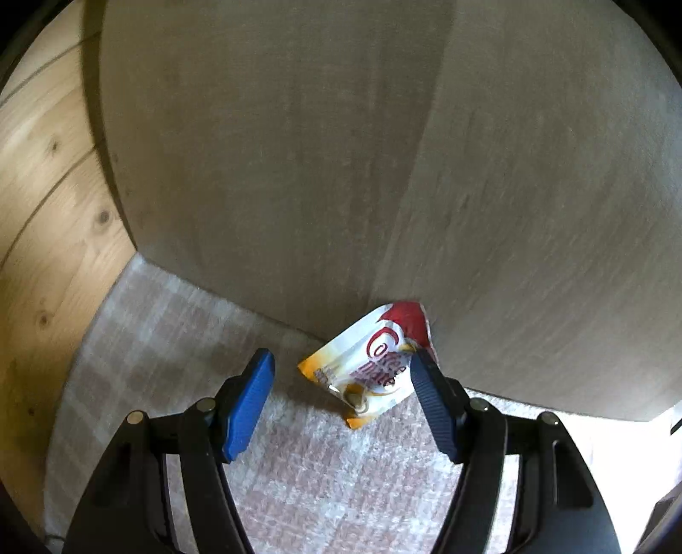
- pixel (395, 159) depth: 6.5 cm.
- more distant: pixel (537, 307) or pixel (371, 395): Pixel (371, 395).
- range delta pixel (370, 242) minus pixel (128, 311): -4.7 cm.
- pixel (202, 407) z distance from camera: 6.9 cm.
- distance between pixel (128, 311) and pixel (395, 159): 18.0 cm.
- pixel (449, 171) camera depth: 6.2 cm.
